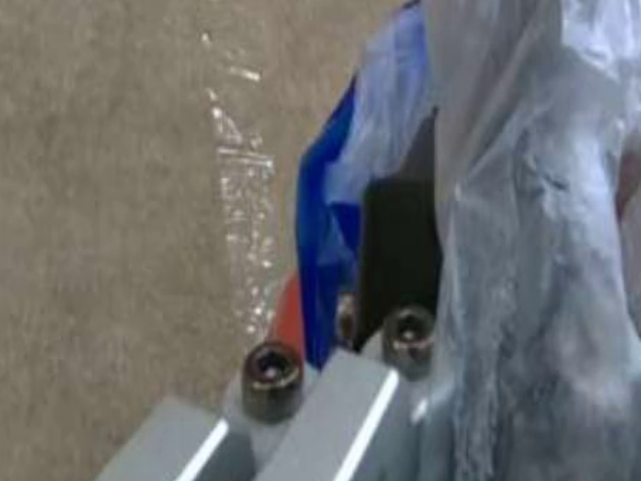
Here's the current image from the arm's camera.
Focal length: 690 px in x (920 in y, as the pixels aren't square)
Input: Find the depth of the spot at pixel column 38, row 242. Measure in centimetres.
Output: 45.9 centimetres.
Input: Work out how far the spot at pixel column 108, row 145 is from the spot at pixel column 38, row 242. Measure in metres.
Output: Estimated: 0.068 metres.
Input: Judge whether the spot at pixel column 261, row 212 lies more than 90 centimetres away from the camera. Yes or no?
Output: No.
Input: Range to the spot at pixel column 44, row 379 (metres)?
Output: It's about 0.436 metres away.
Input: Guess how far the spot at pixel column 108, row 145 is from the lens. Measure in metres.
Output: The camera is 0.492 metres from the spot at pixel column 108, row 145.
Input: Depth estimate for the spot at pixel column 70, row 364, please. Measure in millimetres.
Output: About 443 millimetres.
